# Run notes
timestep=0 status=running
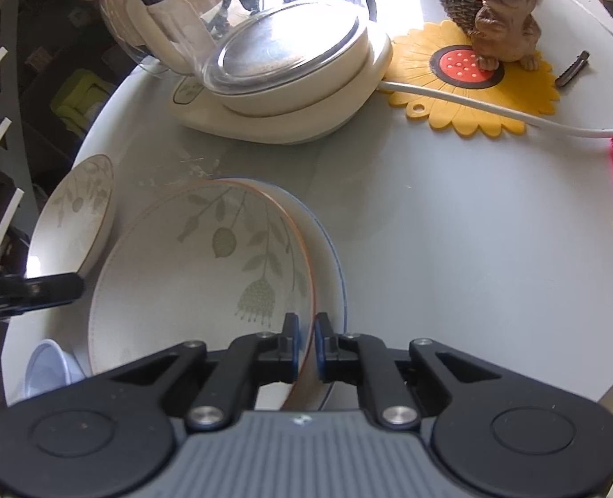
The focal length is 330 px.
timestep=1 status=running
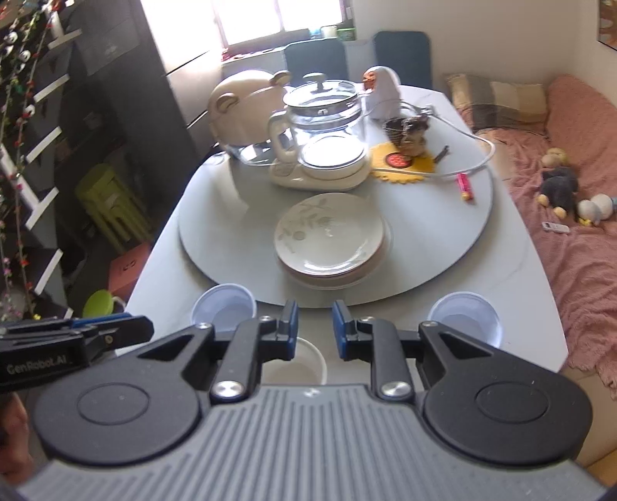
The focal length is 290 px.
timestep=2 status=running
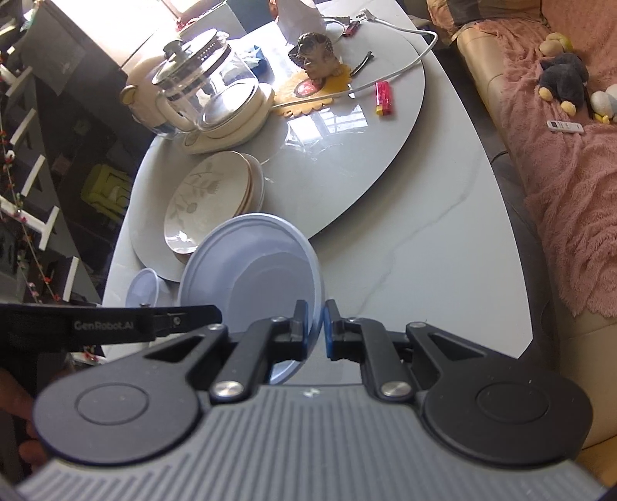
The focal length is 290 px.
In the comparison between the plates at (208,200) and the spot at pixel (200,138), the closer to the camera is the plates at (208,200).
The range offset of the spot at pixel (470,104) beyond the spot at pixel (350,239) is 31.4 inches.
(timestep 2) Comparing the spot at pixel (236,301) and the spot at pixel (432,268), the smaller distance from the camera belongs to the spot at pixel (236,301).
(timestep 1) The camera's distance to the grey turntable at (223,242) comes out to 22.6 inches.
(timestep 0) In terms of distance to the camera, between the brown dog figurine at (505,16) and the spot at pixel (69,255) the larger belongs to the spot at pixel (69,255).
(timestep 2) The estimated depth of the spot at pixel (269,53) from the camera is 27.8 inches.
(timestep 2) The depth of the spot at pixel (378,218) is 14.4 inches.
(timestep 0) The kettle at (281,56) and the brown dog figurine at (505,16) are 7.4 inches apart.
